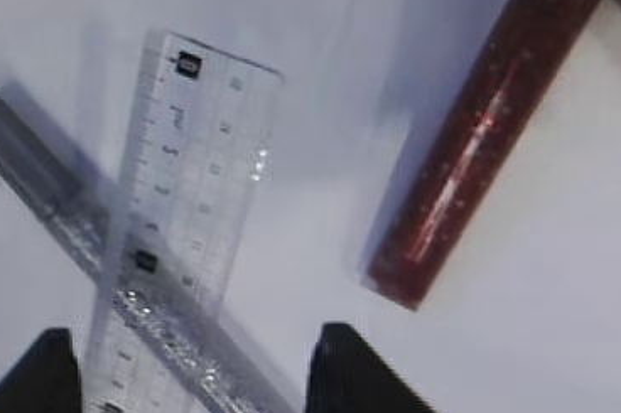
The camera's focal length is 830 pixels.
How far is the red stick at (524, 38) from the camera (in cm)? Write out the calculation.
True size ≈ 1.3 cm
Endpoints: (498, 24), (563, 60)
Size in pixels = sqrt((563 - 498)^2 + (60 - 24)^2) = 74 px
Distance = focal length * true size / size in pixels = 830 * 1.3 / 74 = 14.6 cm
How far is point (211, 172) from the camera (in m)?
0.201
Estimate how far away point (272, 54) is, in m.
0.188
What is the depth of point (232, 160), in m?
0.198
